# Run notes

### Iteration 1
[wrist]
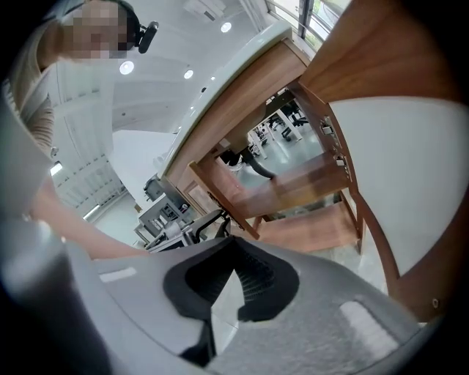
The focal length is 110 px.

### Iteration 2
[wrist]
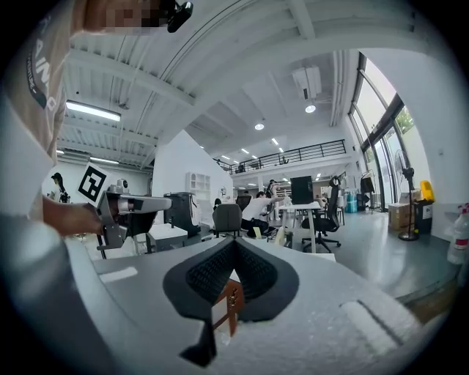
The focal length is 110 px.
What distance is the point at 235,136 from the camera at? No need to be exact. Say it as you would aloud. Seven hundred forty-five centimetres
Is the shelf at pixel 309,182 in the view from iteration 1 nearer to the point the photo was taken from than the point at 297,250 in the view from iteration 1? Yep
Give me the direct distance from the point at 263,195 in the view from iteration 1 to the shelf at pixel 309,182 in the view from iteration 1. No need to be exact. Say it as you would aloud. Eighteen centimetres
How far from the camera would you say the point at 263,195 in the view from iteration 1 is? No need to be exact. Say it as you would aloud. Forty-four centimetres
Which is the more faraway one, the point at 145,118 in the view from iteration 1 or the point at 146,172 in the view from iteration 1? The point at 145,118 in the view from iteration 1
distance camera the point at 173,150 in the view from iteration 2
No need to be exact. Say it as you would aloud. Three hundred twenty-seven centimetres
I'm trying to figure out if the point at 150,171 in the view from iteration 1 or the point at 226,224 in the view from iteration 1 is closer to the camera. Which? The point at 226,224 in the view from iteration 1
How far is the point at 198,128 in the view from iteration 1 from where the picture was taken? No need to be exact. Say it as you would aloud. Twenty-five centimetres
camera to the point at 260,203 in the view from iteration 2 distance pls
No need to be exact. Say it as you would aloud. Two hundred four centimetres
